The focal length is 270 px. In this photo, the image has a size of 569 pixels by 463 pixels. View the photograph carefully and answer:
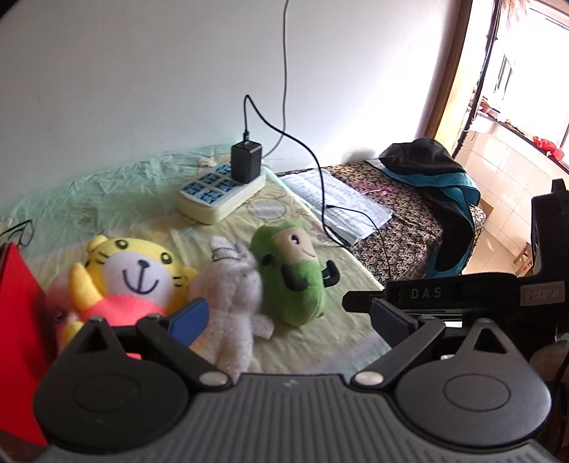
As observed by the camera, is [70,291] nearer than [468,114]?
Yes

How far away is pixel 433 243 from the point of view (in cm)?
71.2

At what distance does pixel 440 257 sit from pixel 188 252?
0.778 meters

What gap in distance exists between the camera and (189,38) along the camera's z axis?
0.427 metres

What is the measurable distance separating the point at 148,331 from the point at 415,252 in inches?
26.56

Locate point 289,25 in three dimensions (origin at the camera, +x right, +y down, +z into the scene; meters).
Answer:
(-0.011, -0.539, 0.517)

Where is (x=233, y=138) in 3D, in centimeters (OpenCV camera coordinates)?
(-16.1, -26.4, 66.4)

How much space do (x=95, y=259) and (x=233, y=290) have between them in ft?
0.492

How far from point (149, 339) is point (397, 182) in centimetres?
98.3

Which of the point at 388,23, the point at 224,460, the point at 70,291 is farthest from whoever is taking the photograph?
the point at 388,23

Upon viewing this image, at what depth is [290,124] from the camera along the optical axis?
2.409 feet

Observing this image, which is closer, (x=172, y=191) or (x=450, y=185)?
(x=172, y=191)

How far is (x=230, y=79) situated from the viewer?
1.803 ft

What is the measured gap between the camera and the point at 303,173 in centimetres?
81.3

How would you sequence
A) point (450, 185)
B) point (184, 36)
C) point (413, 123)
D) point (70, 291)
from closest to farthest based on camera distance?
point (70, 291) < point (184, 36) < point (450, 185) < point (413, 123)

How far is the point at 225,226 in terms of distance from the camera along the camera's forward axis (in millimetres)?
415

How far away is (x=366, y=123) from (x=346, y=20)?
1.323ft

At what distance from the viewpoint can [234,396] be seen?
53 mm

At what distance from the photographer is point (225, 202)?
1.358ft

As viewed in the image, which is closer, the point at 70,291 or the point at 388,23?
the point at 70,291

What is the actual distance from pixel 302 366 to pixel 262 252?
0.447ft

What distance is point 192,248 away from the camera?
0.370 metres

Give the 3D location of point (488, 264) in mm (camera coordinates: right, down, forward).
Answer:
(1575, 221, 1715)
